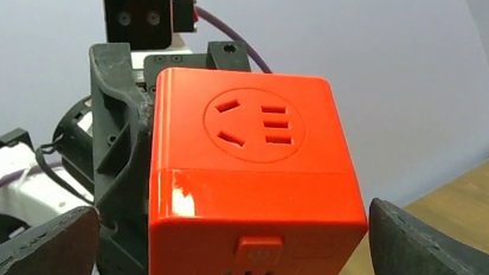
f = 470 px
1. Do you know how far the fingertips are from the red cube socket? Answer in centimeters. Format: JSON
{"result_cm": 2.9}
